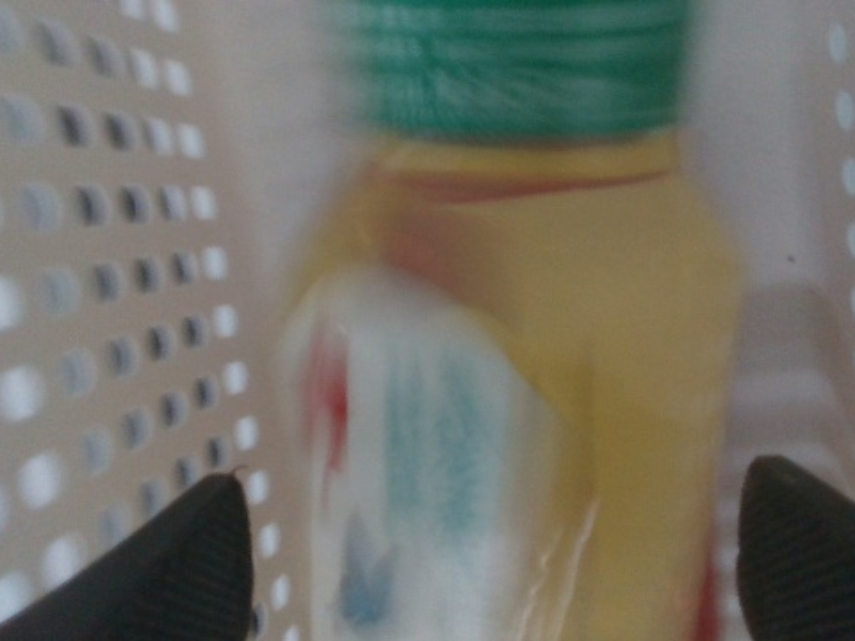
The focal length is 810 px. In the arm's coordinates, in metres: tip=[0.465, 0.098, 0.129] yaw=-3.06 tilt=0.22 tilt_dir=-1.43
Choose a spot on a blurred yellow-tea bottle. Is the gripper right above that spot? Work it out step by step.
Blurred yellow-tea bottle: at (610, 358)
Spot straight below the gripper: (489, 399)
Offset right in the picture ≈ 0.034 m
Offset up in the picture ≈ 0.005 m
Picture right, in the arm's axes = (cos(yaw), sin(yaw)) = (cos(-3.06), sin(-3.06)) = (-0.997, -0.082)
Picture up, in the arm's axes = (-sin(yaw), cos(yaw)) = (0.082, -0.997)
Move = offset right × picture right + offset up × picture up = 0.034 × (-0.997, -0.082) + 0.005 × (0.082, -0.997) = (-0.033, -0.008) m
New position = tip + move = (0.465, 0.098) + (-0.033, -0.008) = (0.432, 0.090) m
Length of the move = √((-0.033)² + (-0.008)²) = 0.034 m
Lined up (within 0.02 m)? 0.034 ≥ 0.02, so no
